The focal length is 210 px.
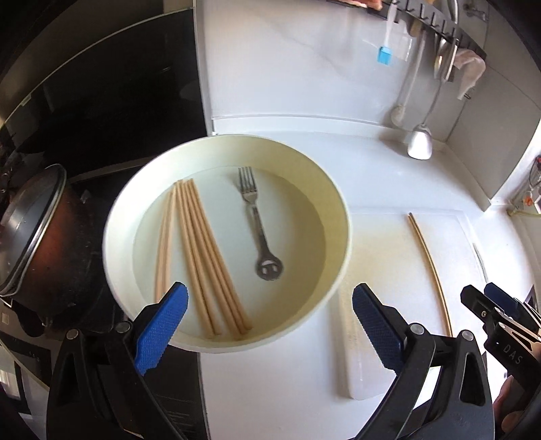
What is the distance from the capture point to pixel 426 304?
0.219 meters

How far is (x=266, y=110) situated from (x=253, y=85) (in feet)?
0.223

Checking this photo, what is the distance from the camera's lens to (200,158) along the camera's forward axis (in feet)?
0.990

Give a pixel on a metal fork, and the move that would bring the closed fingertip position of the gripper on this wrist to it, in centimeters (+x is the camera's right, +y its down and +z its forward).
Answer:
(259, 223), offset (-1.5, -3.8, 13.4)

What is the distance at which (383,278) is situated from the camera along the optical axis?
244 mm

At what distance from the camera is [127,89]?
0.781 ft

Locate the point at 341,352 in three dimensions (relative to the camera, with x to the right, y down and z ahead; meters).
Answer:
(0.082, 0.146, 0.198)

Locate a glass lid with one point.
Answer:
(37,237)

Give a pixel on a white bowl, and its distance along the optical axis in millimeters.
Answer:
(342, 237), 216 millimeters

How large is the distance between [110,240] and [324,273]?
25.4 centimetres

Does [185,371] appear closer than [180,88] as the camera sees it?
Yes

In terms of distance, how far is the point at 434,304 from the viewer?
0.218 meters

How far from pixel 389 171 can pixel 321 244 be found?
277 millimetres

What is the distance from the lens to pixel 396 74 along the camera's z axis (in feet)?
1.069

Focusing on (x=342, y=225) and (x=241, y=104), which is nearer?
(x=342, y=225)

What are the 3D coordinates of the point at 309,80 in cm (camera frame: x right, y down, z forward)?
(8.3, -30.9, 35.6)

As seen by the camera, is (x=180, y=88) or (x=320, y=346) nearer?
(x=320, y=346)

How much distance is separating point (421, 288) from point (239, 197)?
301 millimetres

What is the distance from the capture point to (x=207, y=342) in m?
0.169

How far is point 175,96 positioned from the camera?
0.915ft
